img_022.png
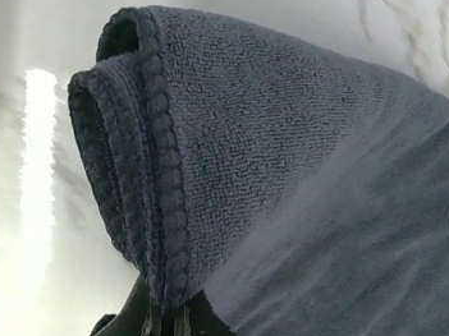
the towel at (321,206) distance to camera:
239 millimeters
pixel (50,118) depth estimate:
229 millimeters
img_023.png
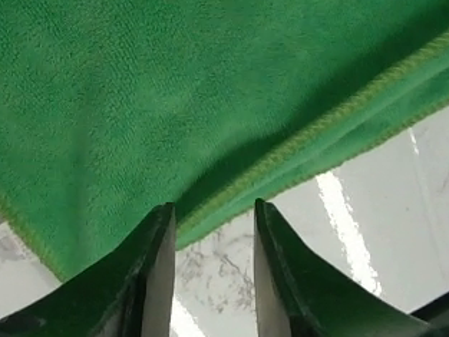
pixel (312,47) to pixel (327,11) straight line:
14 millimeters
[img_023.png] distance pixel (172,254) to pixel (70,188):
78 millimeters
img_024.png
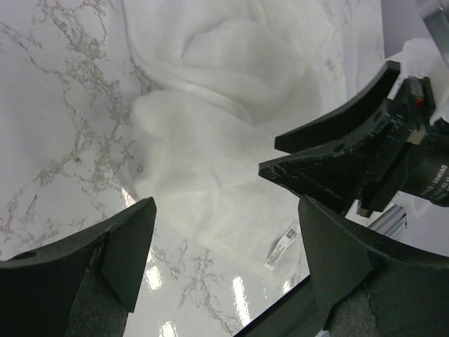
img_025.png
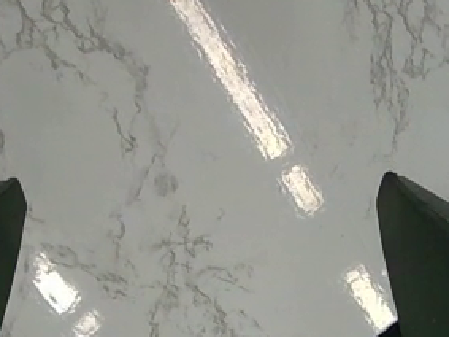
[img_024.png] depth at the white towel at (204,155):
353 millimeters
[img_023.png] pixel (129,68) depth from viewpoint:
188 millimeters
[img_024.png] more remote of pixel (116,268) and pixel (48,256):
pixel (116,268)
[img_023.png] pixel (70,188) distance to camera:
202 millimeters
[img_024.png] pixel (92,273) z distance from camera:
81 millimeters
